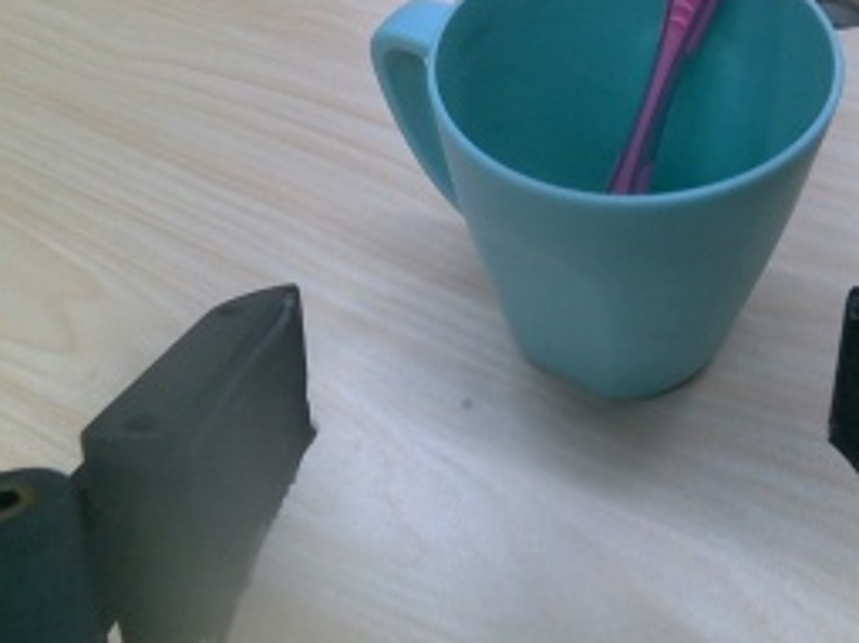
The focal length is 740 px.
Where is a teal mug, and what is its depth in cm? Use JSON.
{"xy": [513, 69], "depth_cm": 19.5}
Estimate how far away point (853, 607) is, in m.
0.18
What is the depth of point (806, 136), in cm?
13.4
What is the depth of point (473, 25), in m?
0.18
